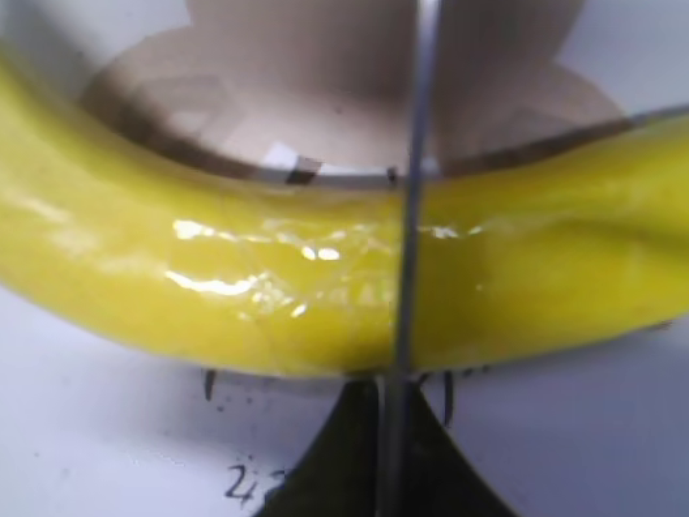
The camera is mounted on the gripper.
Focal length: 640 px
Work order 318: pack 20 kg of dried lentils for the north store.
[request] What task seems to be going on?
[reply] The gripper seems to be positioned over a banana, perhaps to pick it up.
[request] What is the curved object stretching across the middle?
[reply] A yellow banana
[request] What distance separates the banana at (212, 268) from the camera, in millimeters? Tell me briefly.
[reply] The depth of the banana at (212, 268) is 101 millimeters.
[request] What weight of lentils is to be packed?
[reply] 20 kg
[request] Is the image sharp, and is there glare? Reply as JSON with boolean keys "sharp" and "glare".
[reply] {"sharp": false, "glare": true}
